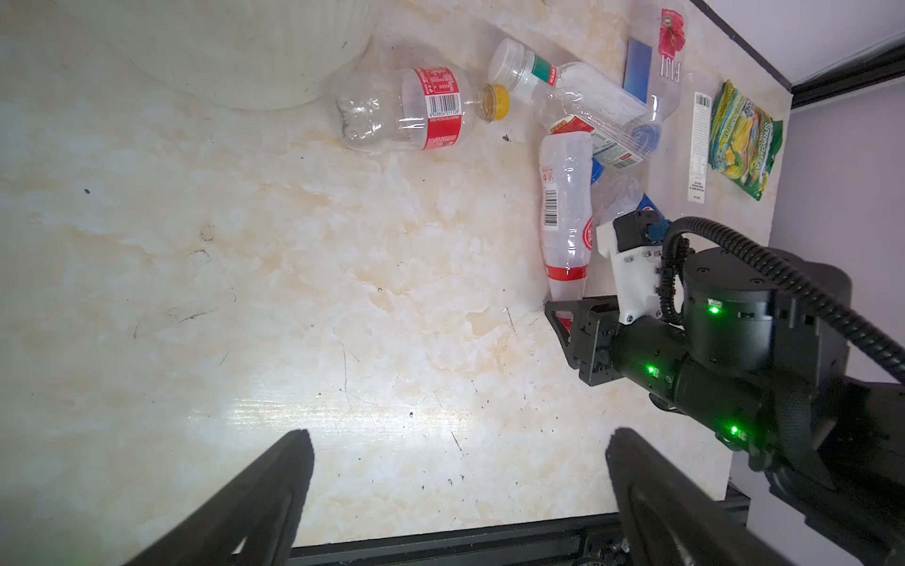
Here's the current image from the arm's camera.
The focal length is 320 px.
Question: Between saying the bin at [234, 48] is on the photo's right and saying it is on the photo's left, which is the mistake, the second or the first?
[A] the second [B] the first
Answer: B

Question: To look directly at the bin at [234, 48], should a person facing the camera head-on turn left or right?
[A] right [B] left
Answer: A

